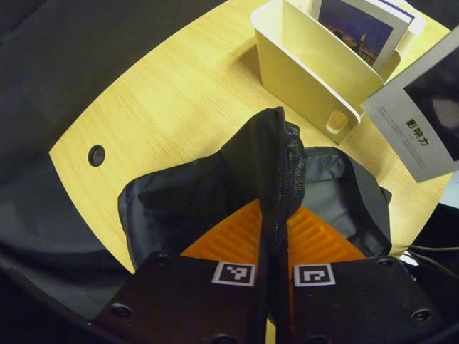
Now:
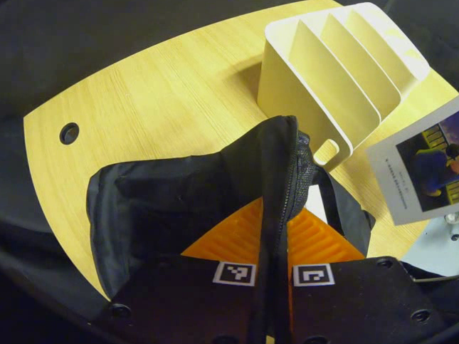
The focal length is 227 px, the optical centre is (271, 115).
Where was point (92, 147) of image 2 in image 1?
[121, 163]
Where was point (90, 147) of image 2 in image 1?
[118, 163]
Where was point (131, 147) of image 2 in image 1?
[156, 153]
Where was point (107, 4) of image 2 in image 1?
[92, 28]
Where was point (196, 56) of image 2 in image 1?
[193, 52]
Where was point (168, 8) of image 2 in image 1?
[152, 14]
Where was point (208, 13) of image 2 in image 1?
[193, 8]
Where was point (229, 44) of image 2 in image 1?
[222, 33]
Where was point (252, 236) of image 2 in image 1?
on the gripper
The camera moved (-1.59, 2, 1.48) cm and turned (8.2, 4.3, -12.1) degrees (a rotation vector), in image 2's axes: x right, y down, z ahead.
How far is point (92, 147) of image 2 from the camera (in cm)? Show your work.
Match in image 1: (121, 163)
Lens distortion: too large to triangulate
Estimated depth ≈ 34.9 cm
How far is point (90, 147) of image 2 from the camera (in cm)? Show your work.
Match in image 1: (118, 163)
Lens distortion: too large to triangulate
Estimated depth ≈ 34.8 cm
